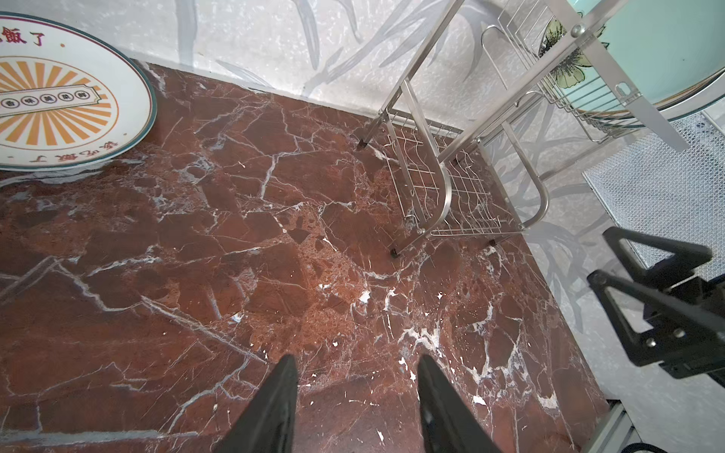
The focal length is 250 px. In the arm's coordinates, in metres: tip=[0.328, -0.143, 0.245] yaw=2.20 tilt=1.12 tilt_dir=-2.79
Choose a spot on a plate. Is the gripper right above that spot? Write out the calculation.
Plate: at (76, 95)
Where the gripper would land: (250, 390)
Gap right in the picture ≈ -0.261 m
Gap up in the picture ≈ 0.274 m
Picture right, in the arm's axes = (cos(yaw), sin(yaw)) = (cos(2.20), sin(2.20)) = (-0.589, 0.808)
Picture up, in the arm's axes = (-sin(yaw), cos(yaw)) = (-0.808, -0.589)
Move = gap right × picture right + gap up × picture up = -0.261 × (-0.589, 0.808) + 0.274 × (-0.808, -0.589) = (-0.068, -0.372) m
Target = tip + move = (0.328, -0.143) + (-0.068, -0.372) = (0.260, -0.515) m
Length of the move = √((-0.068)² + (-0.372)²) = 0.378 m
Lined up (within 0.02 m)? 0.378 ≥ 0.02, so no
